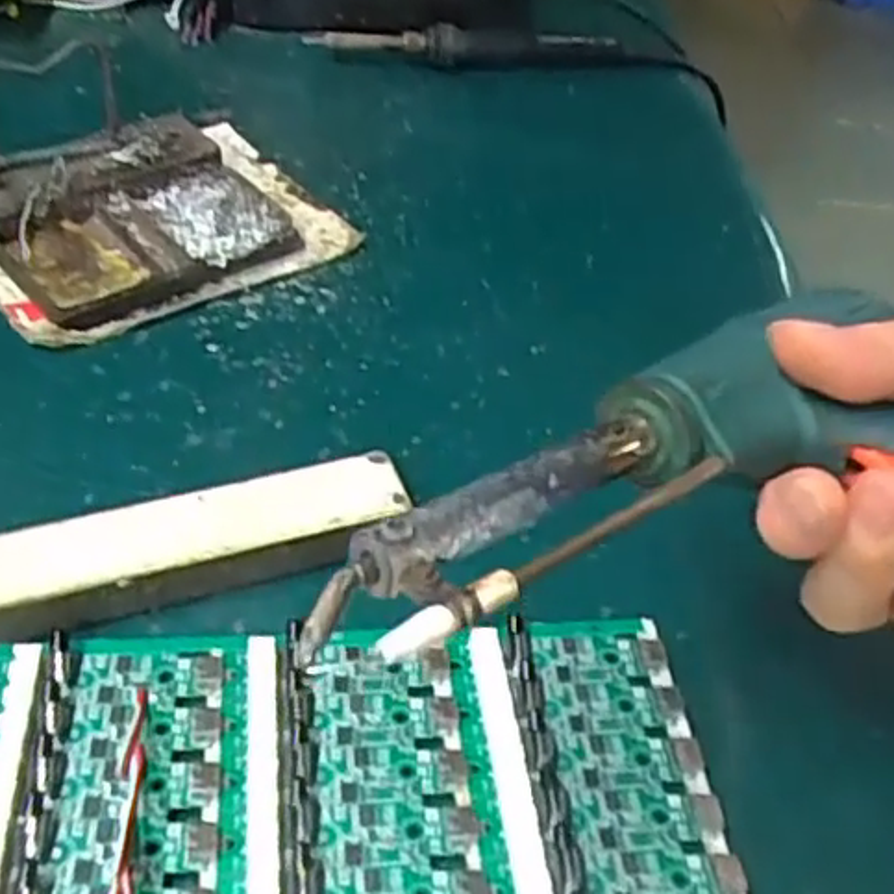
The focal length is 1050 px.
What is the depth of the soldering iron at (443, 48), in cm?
61.1
